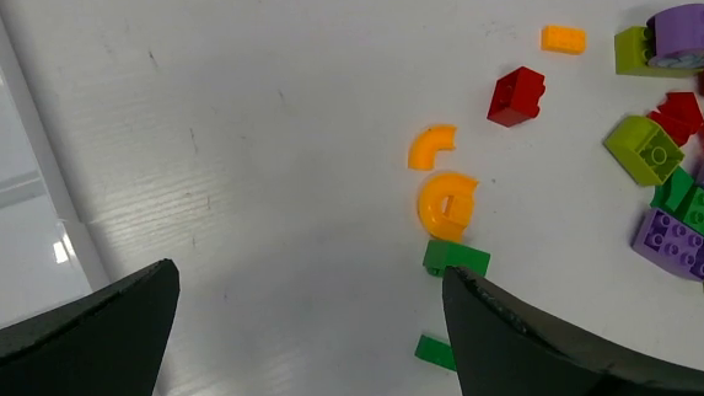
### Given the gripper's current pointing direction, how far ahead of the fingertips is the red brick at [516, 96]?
Estimated 7.4 in.

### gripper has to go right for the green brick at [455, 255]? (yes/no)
yes

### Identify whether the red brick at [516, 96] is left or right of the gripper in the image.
Right, judging by the image.

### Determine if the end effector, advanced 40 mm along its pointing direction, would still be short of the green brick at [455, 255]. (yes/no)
yes

